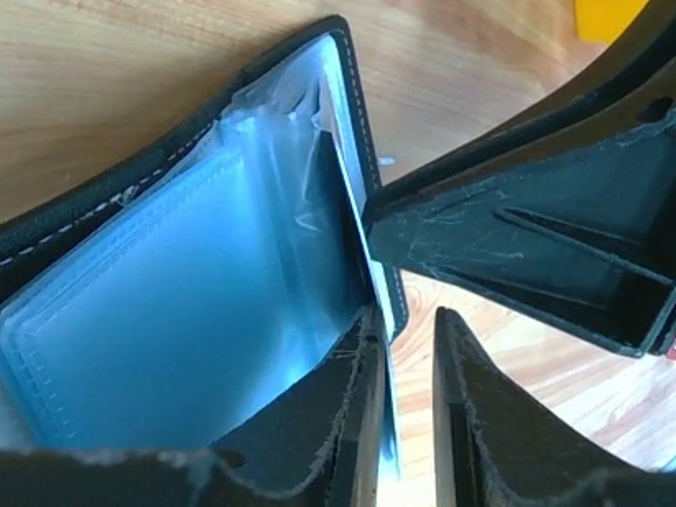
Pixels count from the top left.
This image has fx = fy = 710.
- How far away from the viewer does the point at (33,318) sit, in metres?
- 0.099 metres
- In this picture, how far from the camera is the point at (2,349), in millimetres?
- 96 millimetres
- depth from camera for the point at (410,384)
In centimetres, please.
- 25.1 centimetres
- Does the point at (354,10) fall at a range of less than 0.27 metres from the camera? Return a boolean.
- true
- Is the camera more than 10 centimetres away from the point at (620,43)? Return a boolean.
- true
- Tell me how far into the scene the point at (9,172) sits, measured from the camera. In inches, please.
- 5.3 inches
